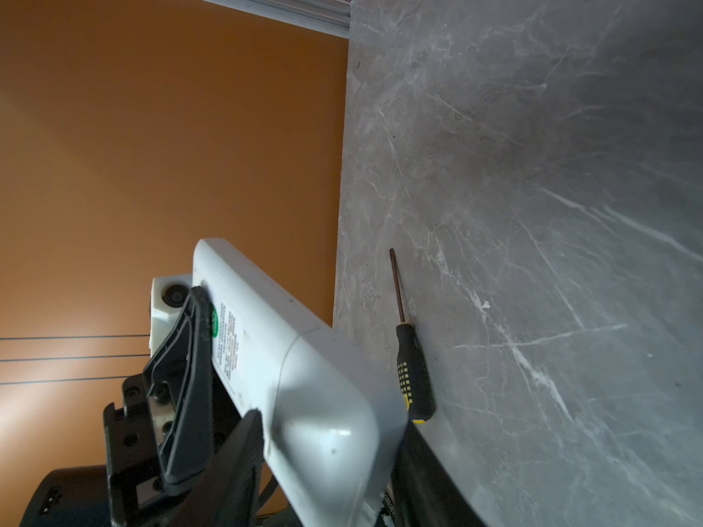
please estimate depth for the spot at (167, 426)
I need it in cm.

14.5 centimetres.

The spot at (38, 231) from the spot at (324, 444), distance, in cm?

66.4 centimetres.

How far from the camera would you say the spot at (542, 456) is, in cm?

20.9 centimetres.

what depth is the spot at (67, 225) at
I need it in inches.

18.7 inches.

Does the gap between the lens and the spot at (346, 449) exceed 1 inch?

Yes.

